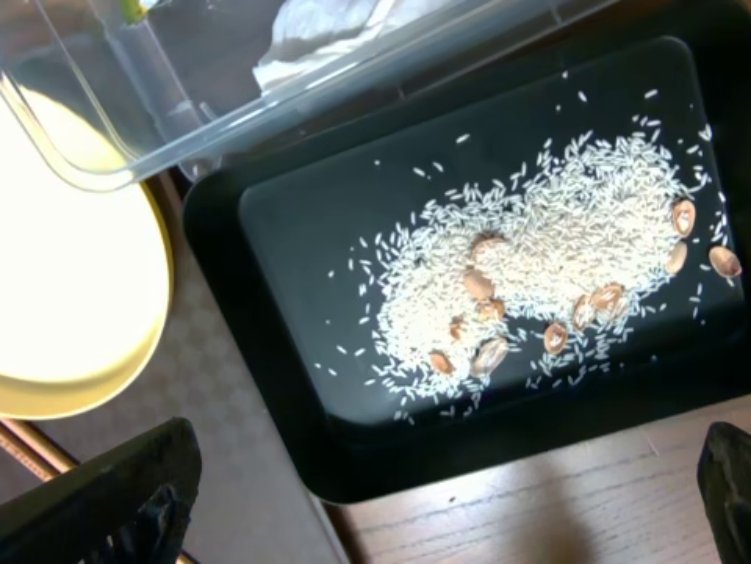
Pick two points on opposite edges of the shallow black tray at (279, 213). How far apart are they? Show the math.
Real size ≈ 19.9 cm
Edge pixels: (458, 82), (560, 445)
Size in the image = √((560 − 458)² + (445 − 82)²) = 377 px
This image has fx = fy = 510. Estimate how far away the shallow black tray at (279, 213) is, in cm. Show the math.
Distance = focal length × real size ÷ size in the image = 510 × 19.9 ÷ 377 = 26.9 cm
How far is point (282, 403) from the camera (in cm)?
28.0
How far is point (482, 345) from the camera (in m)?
0.29
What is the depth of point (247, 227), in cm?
27.9
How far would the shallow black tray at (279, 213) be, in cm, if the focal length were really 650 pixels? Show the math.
Distance = focal length × real size ÷ size in the image = 650 × 19.9 ÷ 377 = 34.3 cm
